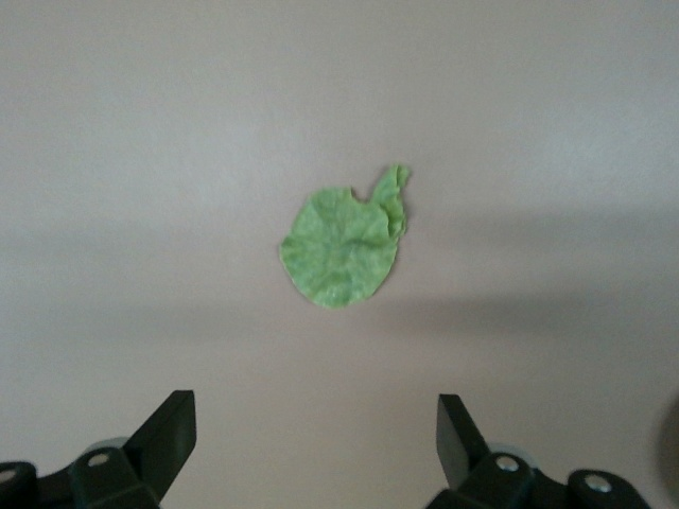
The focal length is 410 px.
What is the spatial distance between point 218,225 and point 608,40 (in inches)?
15.19

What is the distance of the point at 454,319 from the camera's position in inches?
15.73

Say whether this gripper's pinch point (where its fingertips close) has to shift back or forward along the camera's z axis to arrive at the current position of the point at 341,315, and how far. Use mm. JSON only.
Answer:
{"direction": "forward", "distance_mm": 244}

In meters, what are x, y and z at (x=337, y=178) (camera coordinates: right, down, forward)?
(-0.005, -0.075, 0.387)

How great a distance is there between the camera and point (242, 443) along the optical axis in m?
0.442

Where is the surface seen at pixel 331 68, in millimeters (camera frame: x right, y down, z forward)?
(-10, -173, 371)

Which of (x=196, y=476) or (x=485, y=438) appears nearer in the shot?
(x=485, y=438)

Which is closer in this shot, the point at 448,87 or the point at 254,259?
the point at 448,87

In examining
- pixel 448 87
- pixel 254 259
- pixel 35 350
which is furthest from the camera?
pixel 35 350

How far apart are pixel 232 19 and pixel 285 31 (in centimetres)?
5.0

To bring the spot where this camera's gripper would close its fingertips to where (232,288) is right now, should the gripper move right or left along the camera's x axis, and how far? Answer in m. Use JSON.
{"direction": "left", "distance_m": 0.100}

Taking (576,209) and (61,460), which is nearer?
(576,209)

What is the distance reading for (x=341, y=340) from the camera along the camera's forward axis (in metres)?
0.413

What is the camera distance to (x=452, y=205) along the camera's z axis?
0.382 m

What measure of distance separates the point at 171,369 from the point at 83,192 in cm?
20.2

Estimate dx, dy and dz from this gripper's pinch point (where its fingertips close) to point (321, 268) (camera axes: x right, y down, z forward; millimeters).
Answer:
(-10, -53, 235)

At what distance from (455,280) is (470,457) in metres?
0.291

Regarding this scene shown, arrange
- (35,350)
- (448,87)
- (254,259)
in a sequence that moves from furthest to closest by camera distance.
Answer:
(35,350)
(254,259)
(448,87)

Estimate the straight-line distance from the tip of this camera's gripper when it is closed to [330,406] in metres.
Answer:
0.277

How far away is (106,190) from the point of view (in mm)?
407

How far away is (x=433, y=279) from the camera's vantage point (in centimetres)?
39.5

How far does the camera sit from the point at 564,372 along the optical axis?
0.399 metres

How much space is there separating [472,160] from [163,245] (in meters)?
0.310

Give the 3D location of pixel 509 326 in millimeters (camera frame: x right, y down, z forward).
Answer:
(161, 65, 396)

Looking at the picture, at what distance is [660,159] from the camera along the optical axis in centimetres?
36.0

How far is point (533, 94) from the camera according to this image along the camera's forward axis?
1.181 feet

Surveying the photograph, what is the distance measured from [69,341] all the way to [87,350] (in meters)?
0.022
